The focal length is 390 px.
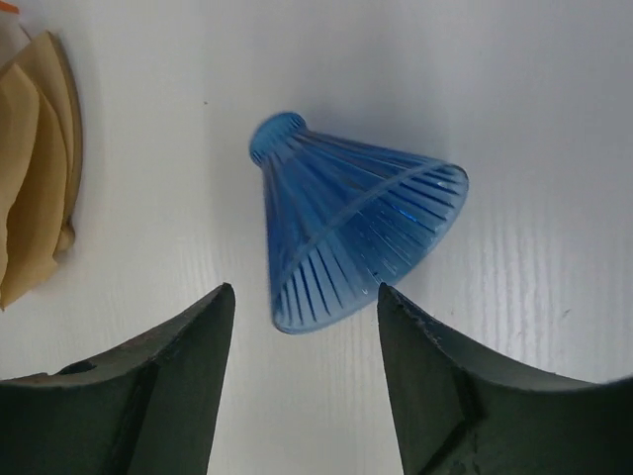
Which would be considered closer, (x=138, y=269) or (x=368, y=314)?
(x=368, y=314)

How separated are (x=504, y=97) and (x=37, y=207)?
0.852 feet

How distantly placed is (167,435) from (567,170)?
183 mm

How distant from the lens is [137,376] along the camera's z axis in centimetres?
6.7

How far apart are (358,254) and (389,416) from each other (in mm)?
95

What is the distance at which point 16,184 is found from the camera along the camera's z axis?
8.11 inches

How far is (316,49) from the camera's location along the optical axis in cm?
19.1

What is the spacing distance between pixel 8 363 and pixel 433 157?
0.327 meters

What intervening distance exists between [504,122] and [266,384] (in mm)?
186

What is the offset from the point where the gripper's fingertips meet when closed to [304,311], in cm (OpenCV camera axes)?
(-0.2, 1.3, 3.2)

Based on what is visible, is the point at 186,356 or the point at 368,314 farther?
the point at 368,314

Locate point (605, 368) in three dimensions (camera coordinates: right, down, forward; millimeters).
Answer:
(134, 59, 177)

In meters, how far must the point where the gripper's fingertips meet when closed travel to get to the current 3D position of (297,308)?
0.033

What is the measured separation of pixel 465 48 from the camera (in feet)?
0.570

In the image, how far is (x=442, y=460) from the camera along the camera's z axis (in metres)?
0.077

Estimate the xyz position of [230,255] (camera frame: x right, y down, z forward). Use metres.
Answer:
(-0.049, 0.009, 0.220)

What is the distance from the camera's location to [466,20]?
17.2cm

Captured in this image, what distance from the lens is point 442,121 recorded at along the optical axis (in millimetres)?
181

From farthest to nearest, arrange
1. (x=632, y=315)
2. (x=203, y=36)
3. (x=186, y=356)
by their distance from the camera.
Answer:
(x=203, y=36), (x=632, y=315), (x=186, y=356)

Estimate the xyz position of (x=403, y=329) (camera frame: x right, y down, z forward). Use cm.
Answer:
(2.4, 2.5, 10.9)

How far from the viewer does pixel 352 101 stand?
0.190 meters

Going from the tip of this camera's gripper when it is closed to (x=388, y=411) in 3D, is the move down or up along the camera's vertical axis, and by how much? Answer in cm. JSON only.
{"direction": "down", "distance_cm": 7.2}

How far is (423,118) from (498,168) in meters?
0.042

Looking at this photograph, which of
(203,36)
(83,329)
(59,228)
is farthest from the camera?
(83,329)

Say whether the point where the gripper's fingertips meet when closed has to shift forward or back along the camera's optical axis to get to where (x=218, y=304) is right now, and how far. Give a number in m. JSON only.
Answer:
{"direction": "back", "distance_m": 0.031}

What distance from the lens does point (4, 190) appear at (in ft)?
0.669

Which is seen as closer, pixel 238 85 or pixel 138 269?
pixel 238 85
